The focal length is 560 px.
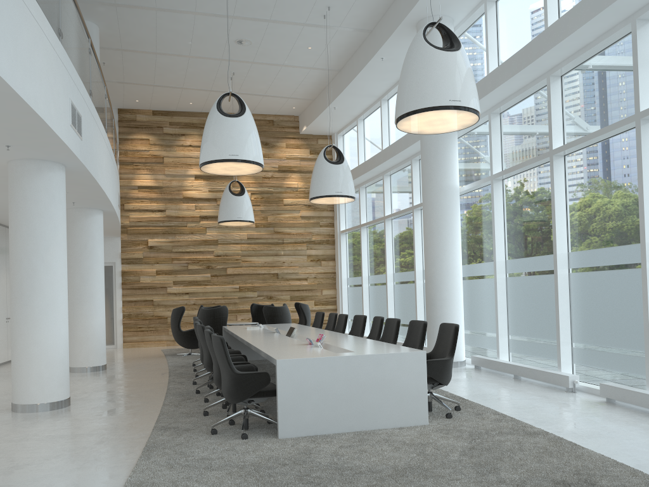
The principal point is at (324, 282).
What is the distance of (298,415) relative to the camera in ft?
17.2

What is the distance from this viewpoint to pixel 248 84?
559 inches

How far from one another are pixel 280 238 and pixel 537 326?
9590mm

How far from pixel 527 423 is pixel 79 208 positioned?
346 inches

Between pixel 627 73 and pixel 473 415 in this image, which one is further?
pixel 627 73

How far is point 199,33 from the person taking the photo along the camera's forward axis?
1143 centimetres

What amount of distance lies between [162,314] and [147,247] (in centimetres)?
194

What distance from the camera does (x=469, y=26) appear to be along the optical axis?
10.1 meters

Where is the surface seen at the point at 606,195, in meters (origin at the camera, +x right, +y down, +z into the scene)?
(3.44, -1.06, 6.87)

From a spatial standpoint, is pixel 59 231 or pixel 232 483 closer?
pixel 232 483

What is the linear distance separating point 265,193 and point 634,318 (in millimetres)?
11827

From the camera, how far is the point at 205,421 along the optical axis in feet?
19.7

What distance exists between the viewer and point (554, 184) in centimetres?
762

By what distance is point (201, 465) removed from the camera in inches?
174

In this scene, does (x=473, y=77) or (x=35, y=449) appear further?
(x=473, y=77)

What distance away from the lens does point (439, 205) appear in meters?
9.77

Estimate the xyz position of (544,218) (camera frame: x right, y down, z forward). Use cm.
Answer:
(318, -92, 812)

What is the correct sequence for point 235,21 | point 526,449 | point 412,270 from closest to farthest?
point 526,449, point 235,21, point 412,270

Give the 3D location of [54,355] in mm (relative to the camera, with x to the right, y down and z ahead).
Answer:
(-3350, 906, 6982)

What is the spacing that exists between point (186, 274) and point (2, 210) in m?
5.88

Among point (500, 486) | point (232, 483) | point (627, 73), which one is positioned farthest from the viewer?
point (627, 73)

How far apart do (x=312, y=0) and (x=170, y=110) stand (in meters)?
7.12

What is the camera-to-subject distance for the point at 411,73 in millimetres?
5642
